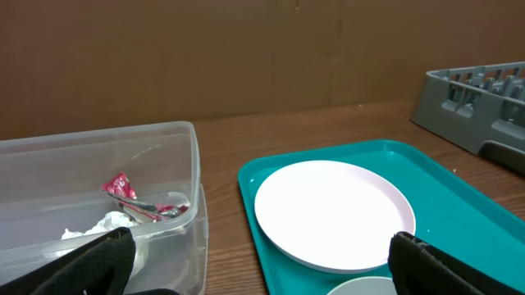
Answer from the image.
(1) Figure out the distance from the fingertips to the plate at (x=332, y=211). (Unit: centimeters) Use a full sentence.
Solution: The plate at (x=332, y=211) is located 26.2 cm from the end effector's fingertips.
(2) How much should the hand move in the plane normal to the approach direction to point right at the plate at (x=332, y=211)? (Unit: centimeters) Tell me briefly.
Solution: Go 8.8 cm right and 14.8 cm down.
